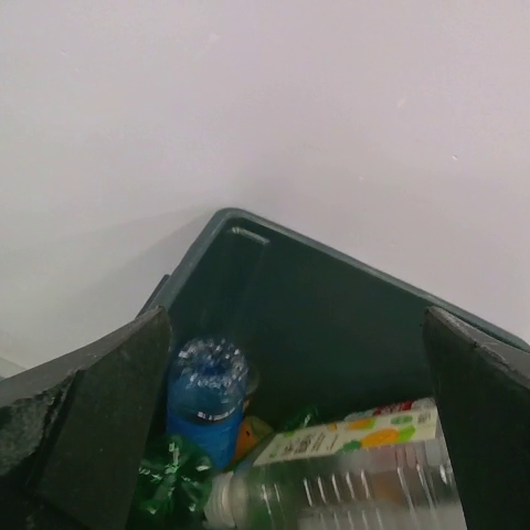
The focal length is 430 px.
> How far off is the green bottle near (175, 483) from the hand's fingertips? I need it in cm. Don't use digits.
Twenty centimetres.
